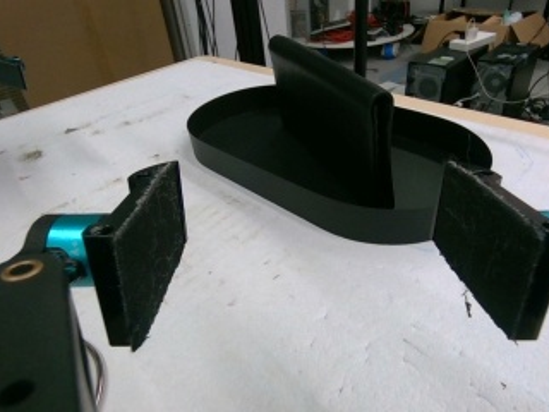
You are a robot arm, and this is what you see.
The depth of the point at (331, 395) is 17.3 centimetres.
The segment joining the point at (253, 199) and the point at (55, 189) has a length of 20.0 centimetres.
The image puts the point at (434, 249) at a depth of 24.1 centimetres.
